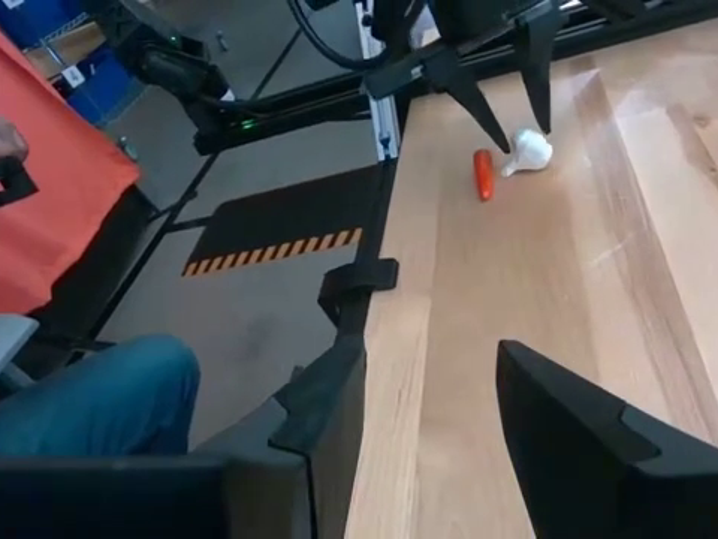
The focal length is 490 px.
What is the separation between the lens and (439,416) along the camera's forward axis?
256mm

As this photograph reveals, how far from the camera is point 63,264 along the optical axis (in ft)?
6.38

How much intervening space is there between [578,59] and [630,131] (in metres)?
0.14

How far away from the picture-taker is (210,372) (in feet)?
5.23

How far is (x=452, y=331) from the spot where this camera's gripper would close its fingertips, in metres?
0.19

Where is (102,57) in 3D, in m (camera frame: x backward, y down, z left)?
(-3.142, -1.326, 1.603)

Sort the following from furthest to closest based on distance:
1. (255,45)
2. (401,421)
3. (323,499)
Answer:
1. (255,45)
2. (401,421)
3. (323,499)

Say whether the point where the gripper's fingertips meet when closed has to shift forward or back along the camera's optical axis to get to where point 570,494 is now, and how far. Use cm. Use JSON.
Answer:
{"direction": "back", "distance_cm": 3.8}

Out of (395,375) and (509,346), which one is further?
(395,375)

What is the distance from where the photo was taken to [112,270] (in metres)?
2.19

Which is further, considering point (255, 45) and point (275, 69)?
point (255, 45)

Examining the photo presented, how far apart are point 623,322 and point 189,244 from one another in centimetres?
214.5

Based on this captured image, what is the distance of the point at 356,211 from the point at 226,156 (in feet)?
3.81

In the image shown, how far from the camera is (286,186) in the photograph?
7.309ft

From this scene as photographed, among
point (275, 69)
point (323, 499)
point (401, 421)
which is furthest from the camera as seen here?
point (275, 69)

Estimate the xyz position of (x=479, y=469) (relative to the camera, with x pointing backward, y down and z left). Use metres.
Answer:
(-0.229, 0.096, -0.058)

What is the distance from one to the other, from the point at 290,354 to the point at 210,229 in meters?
0.96

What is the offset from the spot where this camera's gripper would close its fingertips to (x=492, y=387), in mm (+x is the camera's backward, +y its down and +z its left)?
(-147, 43, -54)

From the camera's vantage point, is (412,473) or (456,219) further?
(456,219)

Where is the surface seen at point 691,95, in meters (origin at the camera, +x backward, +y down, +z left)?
(-0.354, -0.133, -0.255)

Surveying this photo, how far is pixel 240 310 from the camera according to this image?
174.4 centimetres

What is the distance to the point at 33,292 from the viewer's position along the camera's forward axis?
180.9cm

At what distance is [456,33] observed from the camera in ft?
1.07

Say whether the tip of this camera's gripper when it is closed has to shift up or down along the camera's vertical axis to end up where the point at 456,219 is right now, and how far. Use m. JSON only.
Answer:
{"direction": "up", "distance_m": 0.057}

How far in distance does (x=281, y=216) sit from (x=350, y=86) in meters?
1.54

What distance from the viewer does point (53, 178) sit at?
199.2 cm

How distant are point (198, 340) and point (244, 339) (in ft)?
0.67
